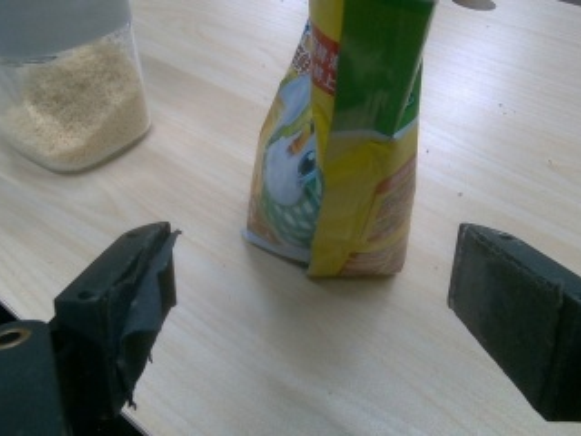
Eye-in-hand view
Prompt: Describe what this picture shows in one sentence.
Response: A yellow and green bag with a cartoon character on it stands on a pale wood-grain table between two dark gripper fingers, with a clear container of small tan grains at the upper left.

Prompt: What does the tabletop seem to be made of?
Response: Light wood or wood-look laminate

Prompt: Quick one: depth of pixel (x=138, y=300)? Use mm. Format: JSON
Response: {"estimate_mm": 76}

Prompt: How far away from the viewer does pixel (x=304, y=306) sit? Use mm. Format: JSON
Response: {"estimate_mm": 171}

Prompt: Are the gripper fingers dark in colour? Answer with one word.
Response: Yes

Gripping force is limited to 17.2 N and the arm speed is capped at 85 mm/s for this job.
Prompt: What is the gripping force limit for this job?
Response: 17.2 N

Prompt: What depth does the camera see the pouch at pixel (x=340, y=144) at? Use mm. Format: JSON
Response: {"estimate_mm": 114}

